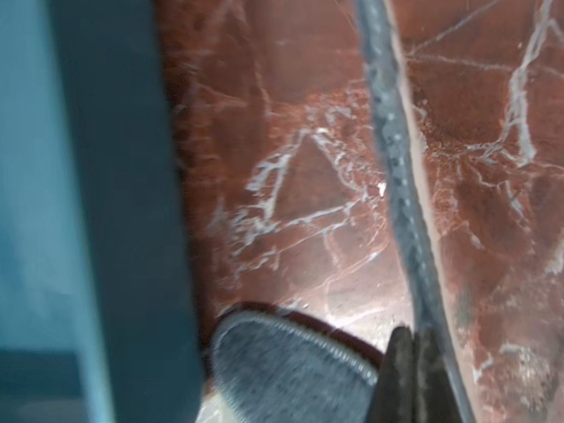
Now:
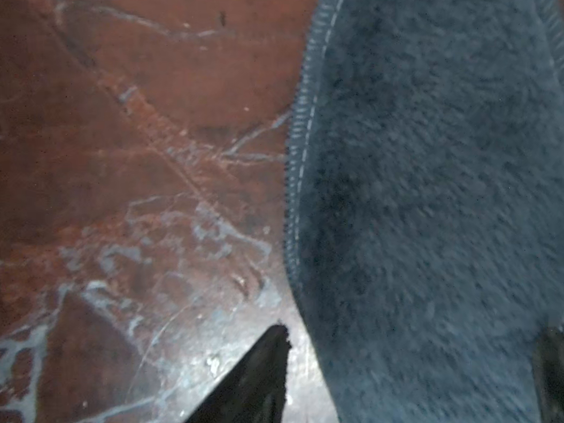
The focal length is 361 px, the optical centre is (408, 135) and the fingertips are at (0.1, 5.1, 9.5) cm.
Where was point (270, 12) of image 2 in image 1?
out of view
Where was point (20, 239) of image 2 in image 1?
[285, 100]
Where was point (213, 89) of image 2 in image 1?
[405, 16]
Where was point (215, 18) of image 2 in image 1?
out of view
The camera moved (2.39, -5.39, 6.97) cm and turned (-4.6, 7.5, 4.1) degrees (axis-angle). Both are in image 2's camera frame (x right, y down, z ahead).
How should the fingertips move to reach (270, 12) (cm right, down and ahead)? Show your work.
In image 1: out of view, so can't triangulate
Estimated depth ≈ 9.2 cm
Right of the camera ≈ -3.5 cm
Down from the camera ≈ -2.9 cm
From the fingertips = (right, down, depth) − fingertips = (-3.5, -2.9, 9.2) − (0.1, 5.1, 9.5) = (-3.6, -8.0, -0.3) cm
Between the fingers? no
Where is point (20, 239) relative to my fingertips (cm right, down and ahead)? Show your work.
In image 1: (285, 100)
Lens distortion: small
Without the rotation = (285, 100) rotated by (4.6, -7.5, -4.1) degrees = (224, 79)
Parallax in x = 224 − 20 = 204 px
Pixels from centre = 224 − 408 = -184 px
Depth = (focal length × move right − pixels from centre × move ahead) ÷ parallax = (361 × 2.39 − (-184) × 6.97) ÷ 204 = (862.79 − (-1282.48)) ÷ 204 = 2145.27 ÷ 204 = 10.5 cm
Right of the camera ≈ -11.3 cm
Down from the camera ≈ 2.8 cm
From the fingertips = (right, down, depth) − fingertips = (-11.3, 2.8, 10.5) − (0.1, 5.1, 9.5) = (-11.4, -2.3, 1.0) cm
Between the fingers? no
